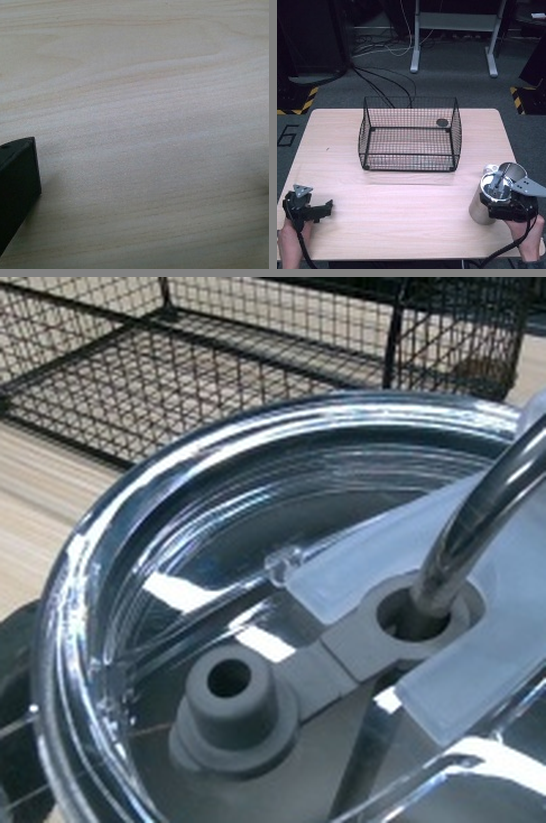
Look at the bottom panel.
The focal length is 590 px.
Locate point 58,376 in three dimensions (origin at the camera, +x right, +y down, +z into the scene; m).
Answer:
(-0.160, -0.130, 0.468)

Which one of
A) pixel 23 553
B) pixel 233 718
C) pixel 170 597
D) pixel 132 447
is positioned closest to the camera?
pixel 233 718

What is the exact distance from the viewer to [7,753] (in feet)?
0.214

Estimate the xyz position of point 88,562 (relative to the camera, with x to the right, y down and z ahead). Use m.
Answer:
(-0.025, 0.002, 0.083)

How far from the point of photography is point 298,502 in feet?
0.336

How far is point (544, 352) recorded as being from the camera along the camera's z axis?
468 mm

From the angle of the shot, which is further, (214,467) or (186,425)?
(186,425)

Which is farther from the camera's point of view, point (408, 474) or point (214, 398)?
point (214, 398)

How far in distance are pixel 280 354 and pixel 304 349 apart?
22 mm

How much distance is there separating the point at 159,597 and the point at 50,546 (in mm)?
259

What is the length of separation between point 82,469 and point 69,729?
336mm

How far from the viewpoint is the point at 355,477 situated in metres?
0.104

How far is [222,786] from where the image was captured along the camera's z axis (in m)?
0.067

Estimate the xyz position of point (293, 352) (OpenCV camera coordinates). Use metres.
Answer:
(0.018, -0.160, 0.486)

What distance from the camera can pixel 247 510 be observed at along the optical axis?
0.328 feet

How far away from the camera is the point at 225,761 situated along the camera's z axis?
66 millimetres

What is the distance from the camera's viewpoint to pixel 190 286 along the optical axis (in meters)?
0.607

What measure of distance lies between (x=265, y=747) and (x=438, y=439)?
0.065 meters

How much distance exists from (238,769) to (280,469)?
5.3 cm

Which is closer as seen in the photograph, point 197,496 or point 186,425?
point 197,496

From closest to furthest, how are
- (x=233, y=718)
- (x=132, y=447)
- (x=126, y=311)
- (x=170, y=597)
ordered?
(x=233, y=718) → (x=170, y=597) → (x=132, y=447) → (x=126, y=311)

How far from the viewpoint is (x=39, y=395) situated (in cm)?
44.7
